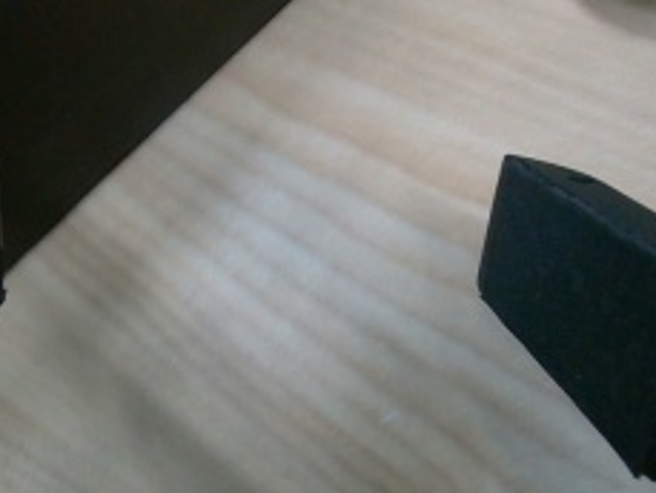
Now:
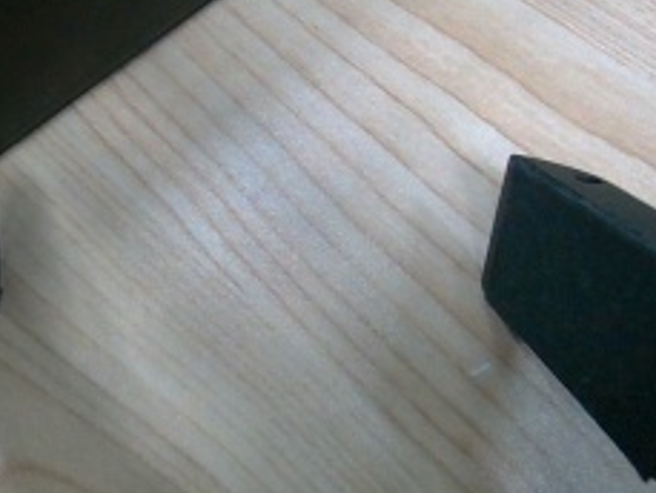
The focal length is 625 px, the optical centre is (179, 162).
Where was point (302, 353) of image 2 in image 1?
[237, 426]
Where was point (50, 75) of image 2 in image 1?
[7, 228]
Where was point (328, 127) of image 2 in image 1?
[244, 231]
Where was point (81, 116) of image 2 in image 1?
[43, 255]
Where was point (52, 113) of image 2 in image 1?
[18, 257]
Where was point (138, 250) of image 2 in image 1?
[96, 360]
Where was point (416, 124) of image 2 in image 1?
[317, 215]
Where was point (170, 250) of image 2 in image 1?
[121, 355]
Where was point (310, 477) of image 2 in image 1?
out of view
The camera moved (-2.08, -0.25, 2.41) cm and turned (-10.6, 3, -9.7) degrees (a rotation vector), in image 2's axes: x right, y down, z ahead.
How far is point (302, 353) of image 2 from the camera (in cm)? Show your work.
Same point in image 1: (237, 426)
Lens distortion: small
Without the rotation = (237, 426) rotated by (10.6, -3, 9.7) degrees = (169, 301)
Shift in x = 169 − 302 = -133 px
Pixels from centre = 169 − 179 = -10 px
Depth = (focal length × move right − pixels from centre × move ahead) / shift = (625 × (-2.08) − (-10) × 2.41) / (-133) = (-1300 − (-24.1)) / (-133) = -1275.9 / (-133) = 9.6 cm
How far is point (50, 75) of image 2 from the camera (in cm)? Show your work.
Same point in image 1: (7, 228)
Lens distortion: small
Without the rotation = (7, 228) rotated by (10.6, -3, 9.7) degrees = (-28, 79)
Shift in x = -28 − 50 = -78 px
Pixels from centre = -28 − 179 = -207 px
Depth = (focal length × move right − pixels from centre × move ahead) / shift = (625 × (-2.08) − (-207) × 2.41) / (-78) = (-1300 − (-498.87)) / (-78) = -801.13 / (-78) = 10.3 cm
